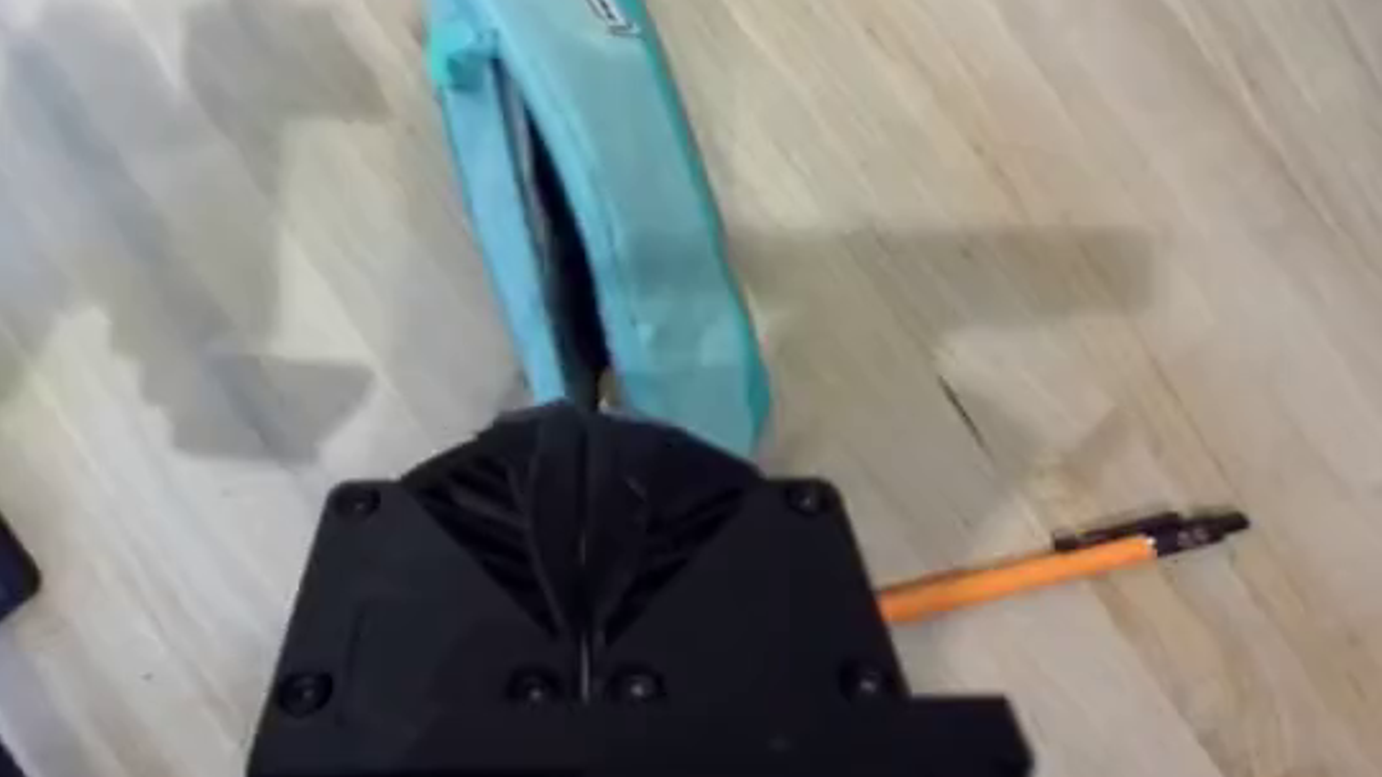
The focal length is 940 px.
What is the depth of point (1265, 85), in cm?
32.9
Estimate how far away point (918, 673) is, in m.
0.368
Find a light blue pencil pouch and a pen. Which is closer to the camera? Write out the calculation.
Light blue pencil pouch: at (573, 141), depth ≈ 27.6 cm
Pen: at (1094, 553), depth ≈ 34.4 cm
Compare the depths: 27.6 < 34.4
Closer: light blue pencil pouch
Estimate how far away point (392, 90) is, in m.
0.385
